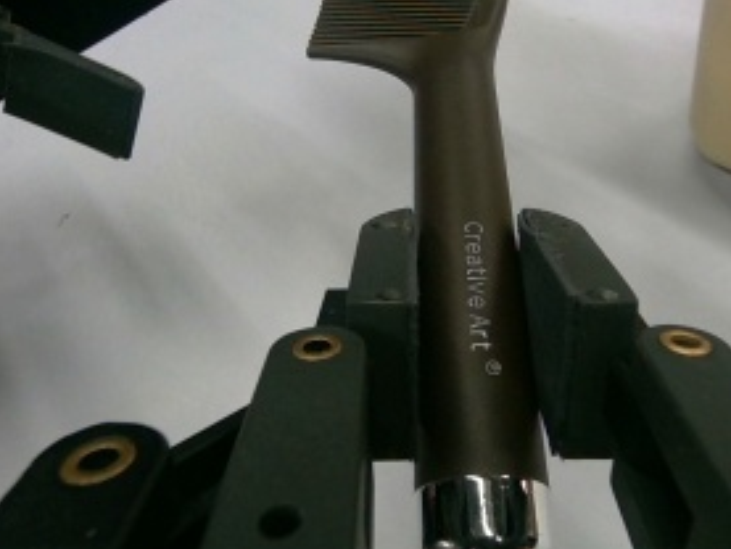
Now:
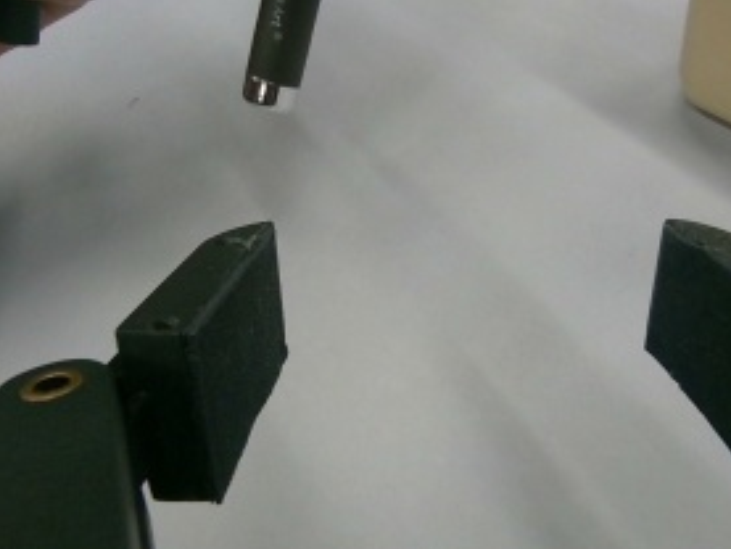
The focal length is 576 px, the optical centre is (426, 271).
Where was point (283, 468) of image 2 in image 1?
out of view
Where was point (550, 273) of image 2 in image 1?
hidden
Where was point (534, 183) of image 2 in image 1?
hidden
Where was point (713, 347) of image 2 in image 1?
on the gripper
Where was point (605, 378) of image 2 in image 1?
hidden
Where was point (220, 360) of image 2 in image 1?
on the gripper
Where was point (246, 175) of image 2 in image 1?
[205, 299]
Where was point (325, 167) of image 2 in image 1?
[297, 279]
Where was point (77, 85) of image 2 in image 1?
out of view
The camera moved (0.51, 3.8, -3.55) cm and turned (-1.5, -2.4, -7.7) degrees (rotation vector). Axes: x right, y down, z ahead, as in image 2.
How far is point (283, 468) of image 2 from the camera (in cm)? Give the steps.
Match in image 1: out of view, so can't triangulate
Depth by eye ≈ 17.8 cm
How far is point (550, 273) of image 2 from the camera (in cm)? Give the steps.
Match in image 1: hidden, so can't triangulate
Depth by eye ≈ 20.2 cm
